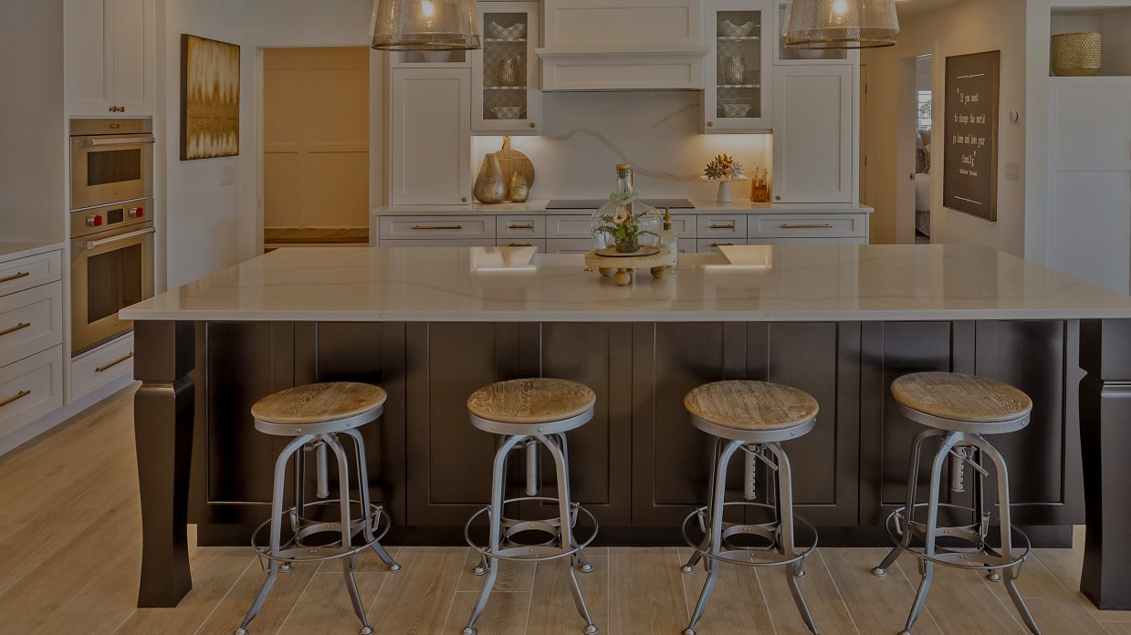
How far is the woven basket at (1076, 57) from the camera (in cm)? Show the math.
Edge pixels: (1050, 54), (1102, 54)
Real size ≈ 34.5 cm
Size in the image = 1102 − 1050 = 52 px
Focal length ≈ 930 px
Distance from the camera = focal length × real size ÷ size in the image = 930 × 34.5 ÷ 52 = 617.0 cm
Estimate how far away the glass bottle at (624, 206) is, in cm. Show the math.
Edge pixels: (627, 163), (627, 253)
Real size ≈ 30.7 cm
Size in the image = 253 − 163 = 90 px
Distance from the camera = focal length × real size ÷ size in the image = 930 × 30.7 ÷ 90 = 317.2 cm
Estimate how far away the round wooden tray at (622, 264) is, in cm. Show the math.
Edge pixels: (585, 268), (671, 264)
Real size ≈ 28.7 cm
Size in the image = √((671 − 585)² + (268 − 264)²) = 86 px
Distance from the camera = focal length × real size ÷ size in the image = 930 × 28.7 ÷ 86 = 310.4 cm
